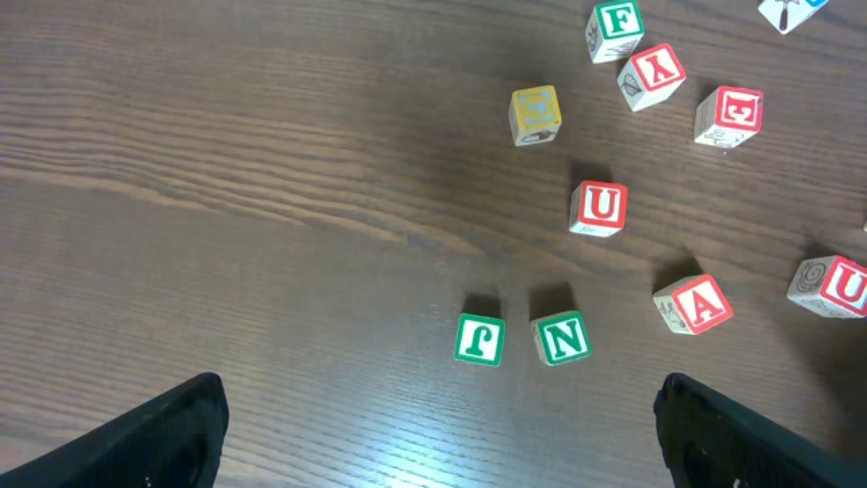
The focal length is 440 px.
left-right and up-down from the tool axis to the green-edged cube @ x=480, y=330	right by 0.029m, down by 0.104m
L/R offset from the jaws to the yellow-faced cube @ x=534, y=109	right by 0.069m
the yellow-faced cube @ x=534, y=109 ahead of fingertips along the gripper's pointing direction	0.251m
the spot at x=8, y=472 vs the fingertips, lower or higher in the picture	lower
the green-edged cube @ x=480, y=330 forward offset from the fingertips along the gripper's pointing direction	0.163m
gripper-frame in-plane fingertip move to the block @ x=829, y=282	right by 0.251m, down by 0.071m
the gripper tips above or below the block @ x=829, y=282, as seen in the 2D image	below
